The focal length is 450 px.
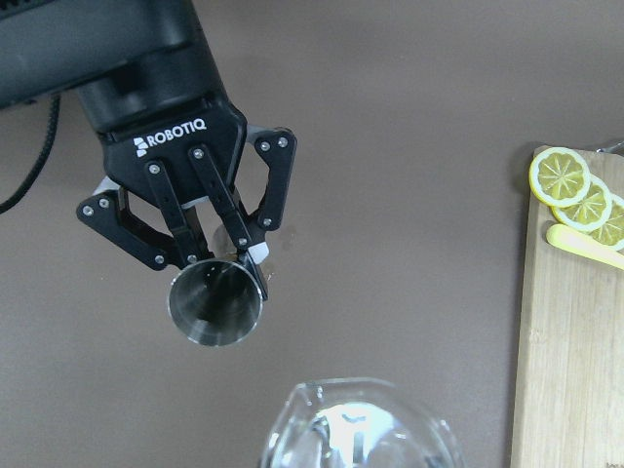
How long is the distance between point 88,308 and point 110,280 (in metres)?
0.03

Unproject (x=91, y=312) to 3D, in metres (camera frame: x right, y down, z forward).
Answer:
(-0.208, 0.075, 0.422)

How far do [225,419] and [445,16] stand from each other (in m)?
0.46

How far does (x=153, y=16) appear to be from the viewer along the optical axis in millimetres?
193

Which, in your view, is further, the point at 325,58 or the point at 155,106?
the point at 325,58

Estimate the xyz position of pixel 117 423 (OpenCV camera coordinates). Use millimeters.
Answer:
(-182, 178, 419)

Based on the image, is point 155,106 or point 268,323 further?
point 268,323

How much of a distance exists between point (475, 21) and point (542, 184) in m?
0.18

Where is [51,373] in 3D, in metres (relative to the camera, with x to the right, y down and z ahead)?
(-0.243, 0.131, 0.417)

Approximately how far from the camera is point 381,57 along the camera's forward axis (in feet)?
1.50

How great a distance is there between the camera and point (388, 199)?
0.45 m

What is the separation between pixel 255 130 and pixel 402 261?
24.6 cm

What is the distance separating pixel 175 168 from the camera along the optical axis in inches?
9.65

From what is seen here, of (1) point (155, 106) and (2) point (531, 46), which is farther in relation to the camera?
(2) point (531, 46)

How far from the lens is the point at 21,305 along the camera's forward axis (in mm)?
418

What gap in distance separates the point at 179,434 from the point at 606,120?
53.3 cm

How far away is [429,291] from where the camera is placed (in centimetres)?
44.8

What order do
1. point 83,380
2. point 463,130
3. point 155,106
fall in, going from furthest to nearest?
point 463,130 → point 83,380 → point 155,106

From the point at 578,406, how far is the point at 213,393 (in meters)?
0.35

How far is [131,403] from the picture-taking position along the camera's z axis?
0.42 metres

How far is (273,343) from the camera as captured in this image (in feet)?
1.42

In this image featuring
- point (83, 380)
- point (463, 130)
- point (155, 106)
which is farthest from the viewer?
point (463, 130)

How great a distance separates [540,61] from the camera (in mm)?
469
